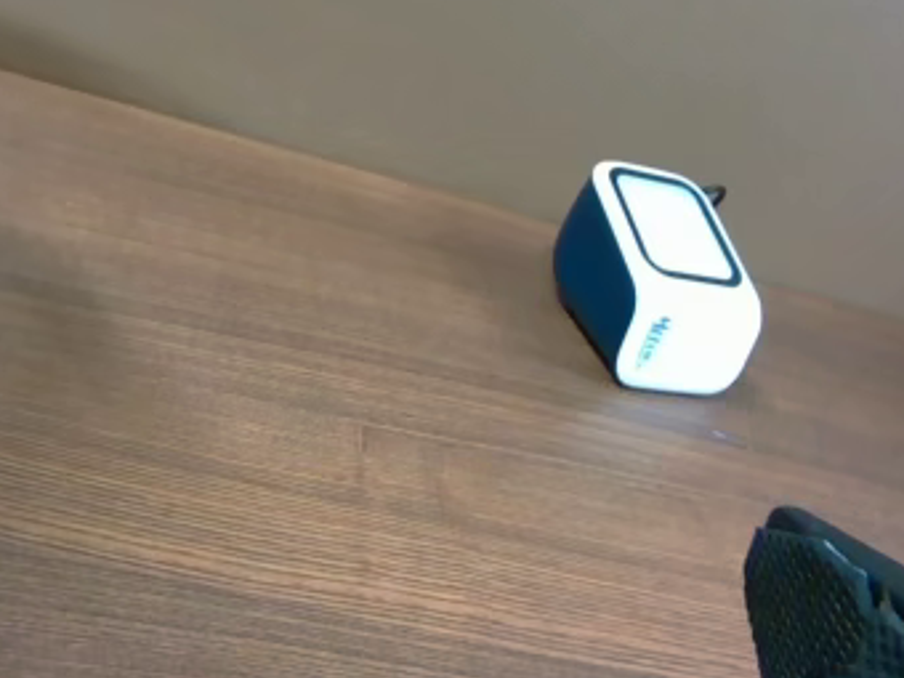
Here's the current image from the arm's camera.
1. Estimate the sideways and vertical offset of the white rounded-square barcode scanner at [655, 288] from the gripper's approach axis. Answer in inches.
Shift 7.0in to the right and 6.0in down.
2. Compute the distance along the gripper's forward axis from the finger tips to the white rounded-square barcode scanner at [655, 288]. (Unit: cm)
Close to 34.2cm.
